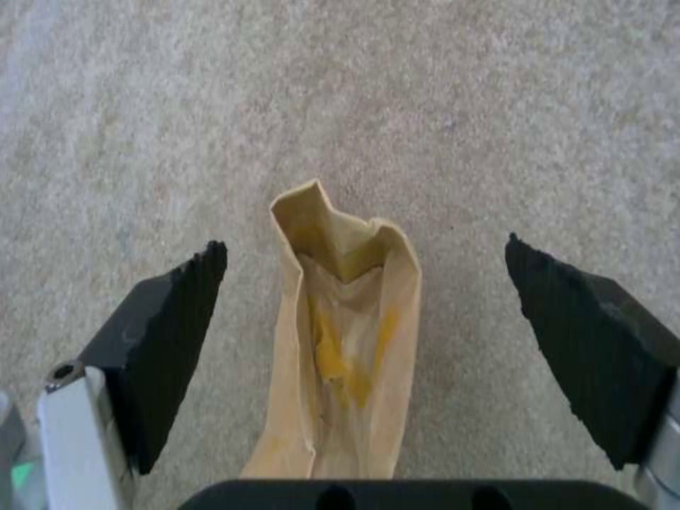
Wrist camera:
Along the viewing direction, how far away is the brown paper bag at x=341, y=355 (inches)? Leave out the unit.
8.2
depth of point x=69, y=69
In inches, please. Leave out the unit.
15.2
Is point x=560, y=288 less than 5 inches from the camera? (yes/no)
yes
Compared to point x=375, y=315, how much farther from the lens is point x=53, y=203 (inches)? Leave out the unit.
5.2
